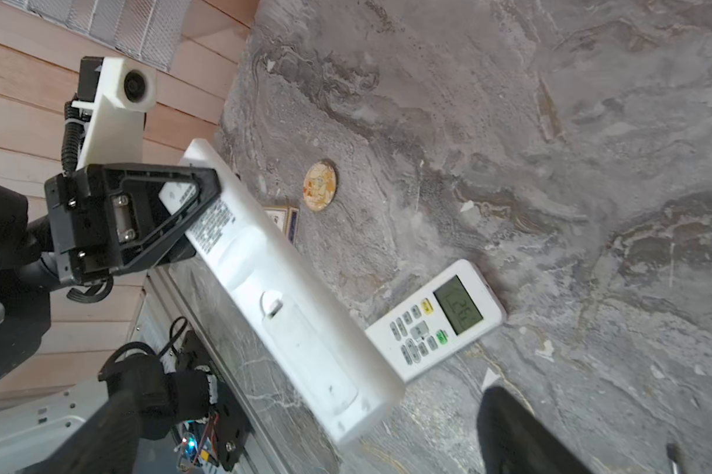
Input: What's the lateral misalignment of the display seen at (453, 296) relative to the jaws? In centimetres, please.
Output: 12.7 cm right
Input: Forward gap along the gripper's axis between gripper tips and the display seen at (453, 296)? In centimetres, please.
Output: about 19.1 cm
